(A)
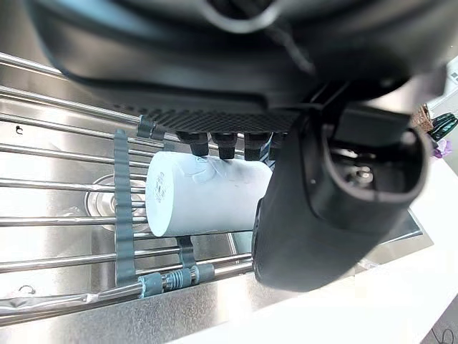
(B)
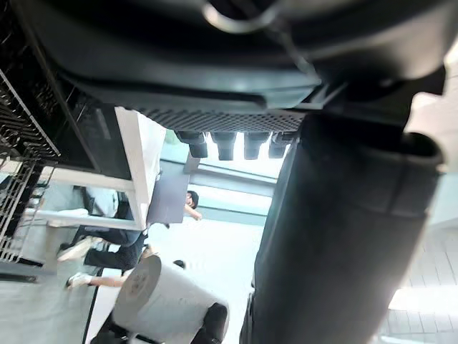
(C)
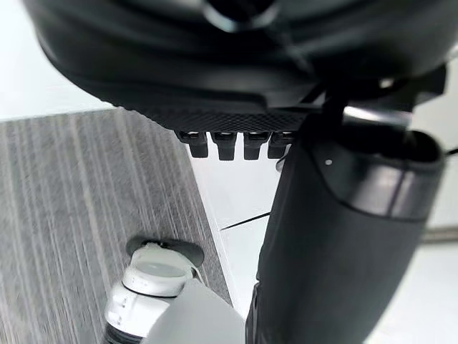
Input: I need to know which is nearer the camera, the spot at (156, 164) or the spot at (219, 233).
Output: the spot at (219, 233)
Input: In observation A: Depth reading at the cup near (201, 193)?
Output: 14.8 cm
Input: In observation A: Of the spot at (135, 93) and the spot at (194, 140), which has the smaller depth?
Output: the spot at (135, 93)
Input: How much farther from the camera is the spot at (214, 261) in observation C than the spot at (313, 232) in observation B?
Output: 55.3 cm
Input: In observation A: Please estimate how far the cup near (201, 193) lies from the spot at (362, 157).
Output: 11.1 cm
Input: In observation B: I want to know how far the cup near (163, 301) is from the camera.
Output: 18.4 cm
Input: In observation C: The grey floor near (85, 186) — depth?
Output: 54.8 cm
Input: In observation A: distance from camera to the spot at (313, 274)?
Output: 7.8 cm
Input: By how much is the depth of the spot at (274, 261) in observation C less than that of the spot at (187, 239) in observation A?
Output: 12.4 cm
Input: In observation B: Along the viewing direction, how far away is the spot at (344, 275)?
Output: 5.4 cm
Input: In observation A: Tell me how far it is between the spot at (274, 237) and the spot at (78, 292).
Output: 14.9 cm
